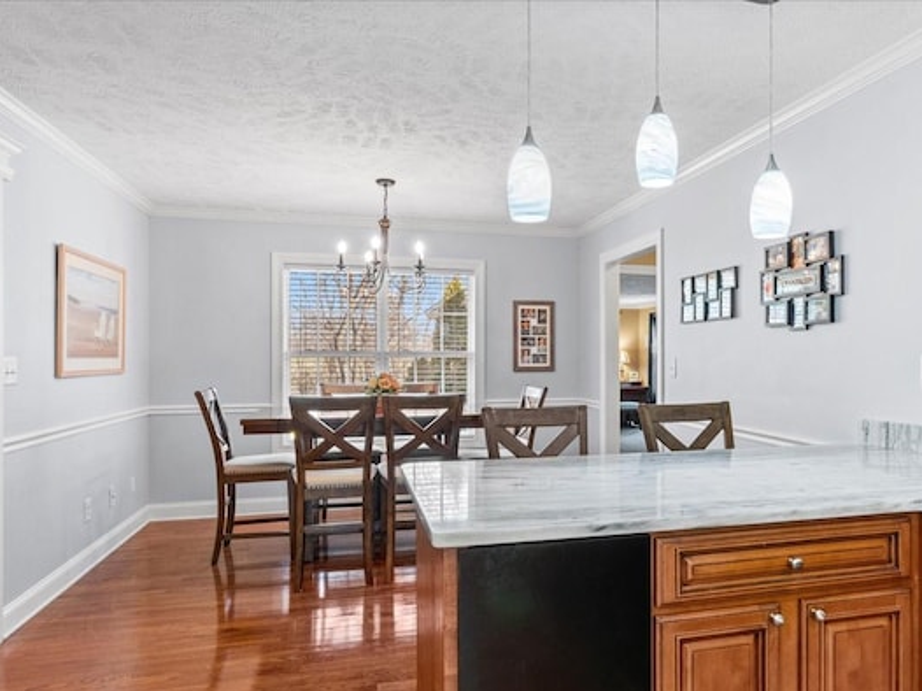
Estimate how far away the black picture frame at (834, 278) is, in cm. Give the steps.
Opposite edges: (836, 255), (836, 296)
Actual size ≈ 17.0 cm
Size in pixels = 296 - 255 = 41 px
Focal length ≈ 670 px
Distance = focal length · actual size / size in pixels = 670 · 17.0 / 41 = 277.8 cm
